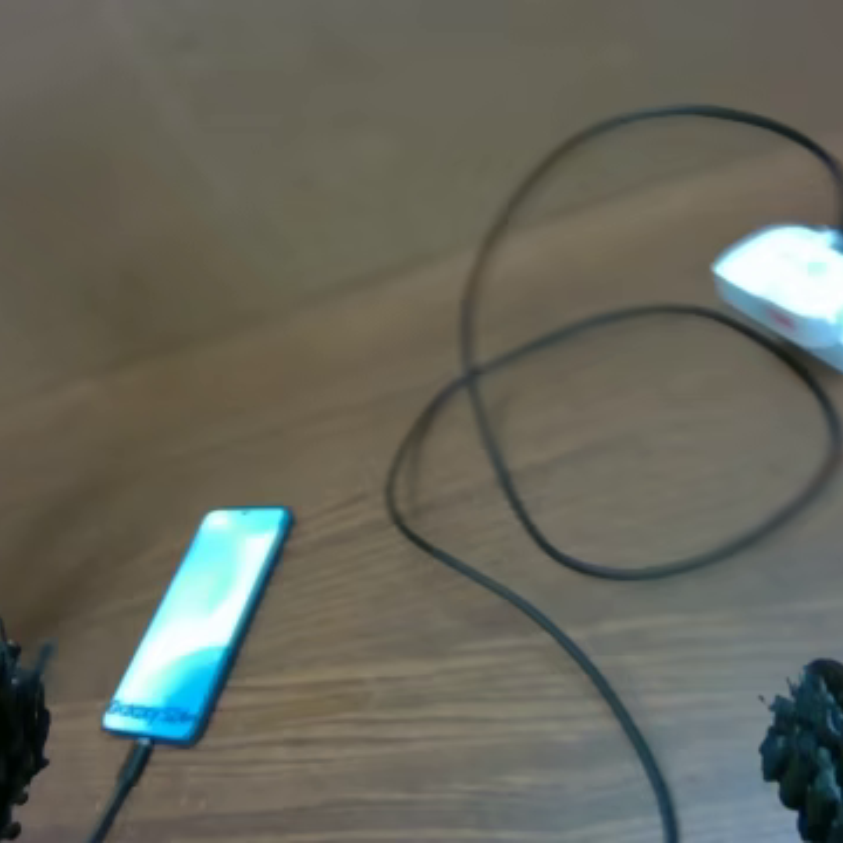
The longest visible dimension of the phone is 6.2 in.
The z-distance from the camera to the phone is 17.4 in.
